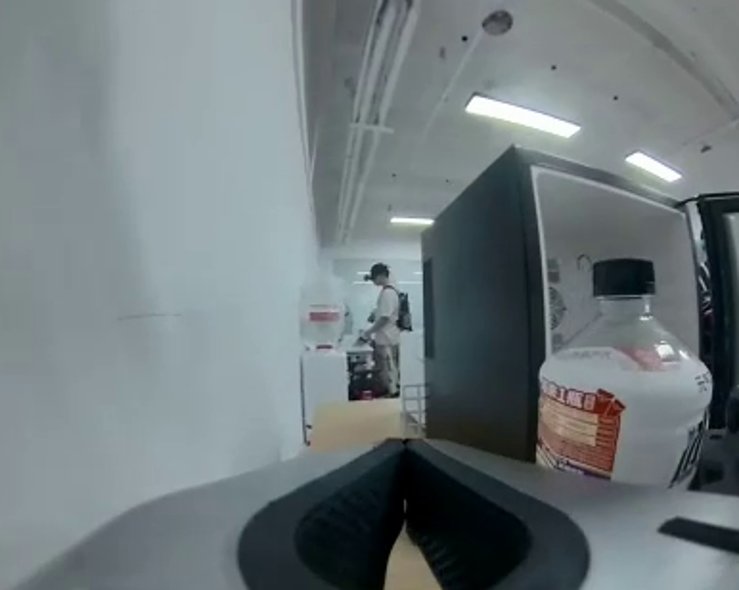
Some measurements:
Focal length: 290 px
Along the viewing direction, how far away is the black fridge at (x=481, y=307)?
35.8 centimetres or so.
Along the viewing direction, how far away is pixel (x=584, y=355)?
10.8 centimetres or so.
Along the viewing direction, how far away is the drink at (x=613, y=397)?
8.5 centimetres or so.
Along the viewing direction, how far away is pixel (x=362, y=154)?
293.2 centimetres or so.
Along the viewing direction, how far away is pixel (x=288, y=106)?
109.0 centimetres or so.
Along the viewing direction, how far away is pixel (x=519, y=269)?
27.7 centimetres or so.
